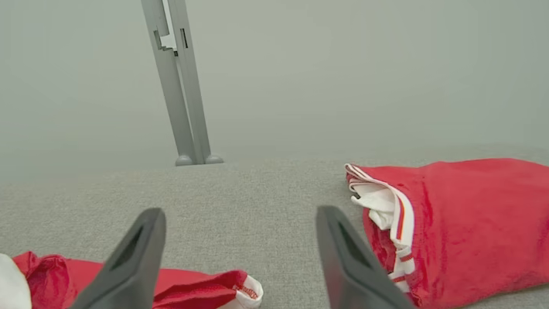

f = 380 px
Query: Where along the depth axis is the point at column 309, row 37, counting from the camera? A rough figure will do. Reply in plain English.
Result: Looking through the camera, the point at column 309, row 37 is about 72 cm away.
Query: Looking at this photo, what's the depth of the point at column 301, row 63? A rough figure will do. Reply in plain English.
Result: The z-distance from the camera to the point at column 301, row 63 is 74 cm.
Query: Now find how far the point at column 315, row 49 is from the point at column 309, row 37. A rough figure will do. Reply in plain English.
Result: The distance of the point at column 309, row 37 from the point at column 315, row 49 is about 2 cm.
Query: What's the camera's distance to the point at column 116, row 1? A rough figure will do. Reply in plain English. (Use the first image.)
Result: By my estimate, the point at column 116, row 1 is 69 cm from the camera.
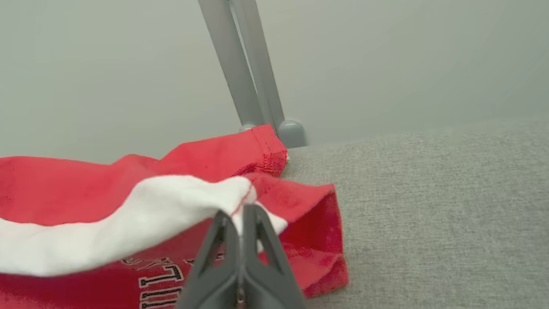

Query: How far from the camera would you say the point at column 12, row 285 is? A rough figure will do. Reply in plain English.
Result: The camera's distance to the point at column 12, row 285 comes out to 18 cm.
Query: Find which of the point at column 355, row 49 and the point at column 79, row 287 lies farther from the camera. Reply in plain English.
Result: Of the pair the point at column 355, row 49 and the point at column 79, row 287, the one farther out is the point at column 355, row 49.
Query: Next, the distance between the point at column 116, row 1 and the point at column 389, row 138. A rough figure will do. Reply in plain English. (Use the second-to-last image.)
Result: Between the point at column 116, row 1 and the point at column 389, row 138, the distance is 59 cm.
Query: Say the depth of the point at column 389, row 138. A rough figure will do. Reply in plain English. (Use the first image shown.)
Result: From where the picture was taken, the point at column 389, row 138 is about 81 cm away.
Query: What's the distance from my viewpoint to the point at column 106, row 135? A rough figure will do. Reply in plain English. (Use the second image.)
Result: The z-distance from the camera to the point at column 106, row 135 is 69 cm.
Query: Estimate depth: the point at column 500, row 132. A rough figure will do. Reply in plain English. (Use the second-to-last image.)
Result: The scene depth at the point at column 500, row 132 is 81 cm.
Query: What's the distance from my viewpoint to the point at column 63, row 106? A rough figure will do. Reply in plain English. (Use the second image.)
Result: The distance between the lens and the point at column 63, row 106 is 67 cm.
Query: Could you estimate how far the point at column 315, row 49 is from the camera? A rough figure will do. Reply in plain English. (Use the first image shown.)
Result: The depth of the point at column 315, row 49 is 73 cm.
